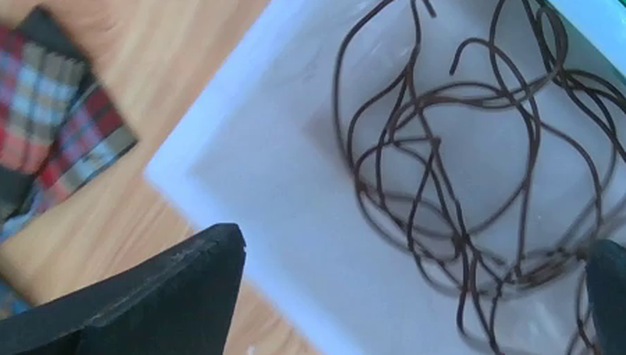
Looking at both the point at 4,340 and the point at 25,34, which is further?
the point at 25,34

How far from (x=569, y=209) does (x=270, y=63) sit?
11.9 centimetres

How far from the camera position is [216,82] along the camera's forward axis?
0.544 ft

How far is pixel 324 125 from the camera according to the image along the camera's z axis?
22.8cm

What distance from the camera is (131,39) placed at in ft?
0.878

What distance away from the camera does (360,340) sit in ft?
0.557

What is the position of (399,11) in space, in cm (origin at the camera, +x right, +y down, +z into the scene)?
(3.1, -5.8, 20.7)

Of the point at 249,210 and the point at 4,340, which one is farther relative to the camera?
the point at 249,210

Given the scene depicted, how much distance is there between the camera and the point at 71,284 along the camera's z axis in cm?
31.4

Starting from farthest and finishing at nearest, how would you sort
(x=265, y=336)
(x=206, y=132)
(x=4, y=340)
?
1. (x=265, y=336)
2. (x=206, y=132)
3. (x=4, y=340)

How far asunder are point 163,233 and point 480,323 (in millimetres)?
148

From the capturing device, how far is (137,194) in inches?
11.24

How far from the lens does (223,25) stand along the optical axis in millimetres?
249

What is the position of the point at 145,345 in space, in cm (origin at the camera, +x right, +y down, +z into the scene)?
(-2.7, 2.8, 10.4)

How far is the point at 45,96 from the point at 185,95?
0.061 meters

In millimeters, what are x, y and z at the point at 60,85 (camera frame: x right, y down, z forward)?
(-105, -39, 274)

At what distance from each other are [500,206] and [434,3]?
0.250 feet

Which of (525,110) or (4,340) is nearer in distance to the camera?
(4,340)

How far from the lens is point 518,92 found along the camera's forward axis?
201 millimetres

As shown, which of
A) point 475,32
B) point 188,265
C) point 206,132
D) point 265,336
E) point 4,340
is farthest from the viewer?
point 265,336

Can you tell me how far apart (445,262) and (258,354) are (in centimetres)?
10.6

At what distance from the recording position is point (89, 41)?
276 millimetres

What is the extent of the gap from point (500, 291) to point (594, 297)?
0.085m
